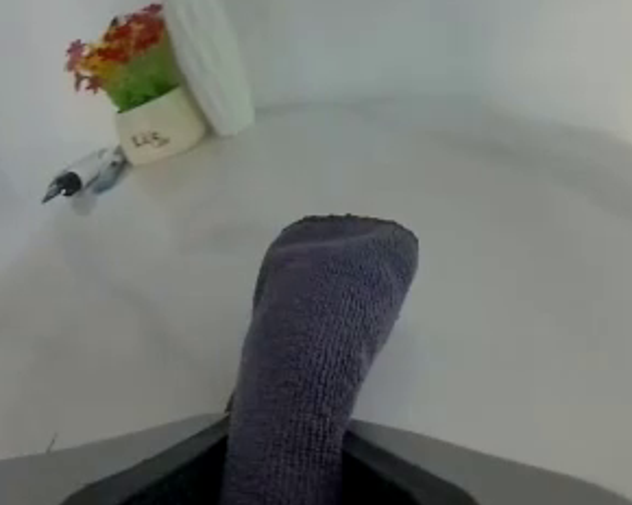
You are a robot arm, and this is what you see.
Report the depth value at the spot at pixel (42, 68). Use cm.
=> 44.4cm
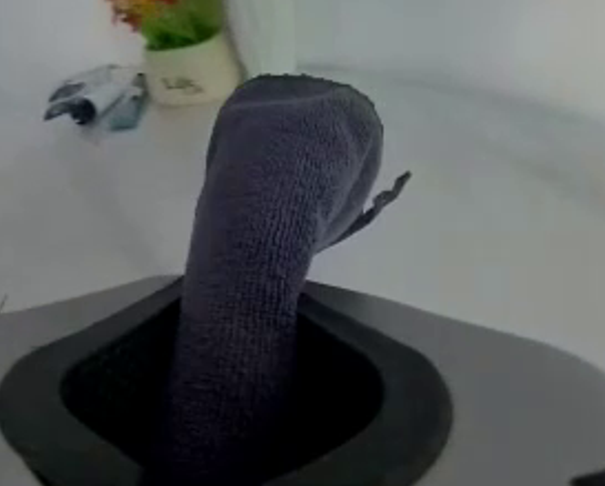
Report the depth value at the spot at pixel (517, 125). Use cm.
=> 31.1cm
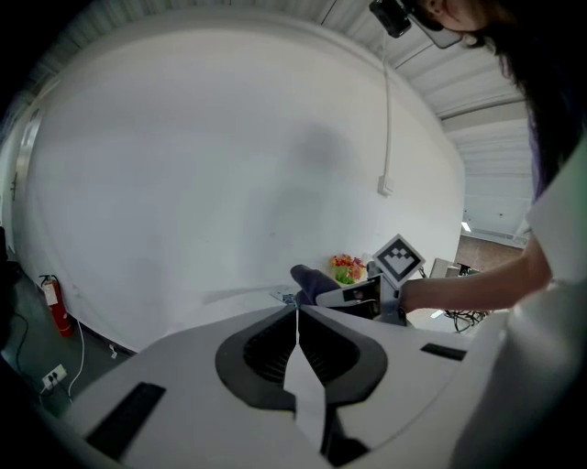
Report the depth value at the spot at pixel (350, 174). Use cm.
=> 58.1cm
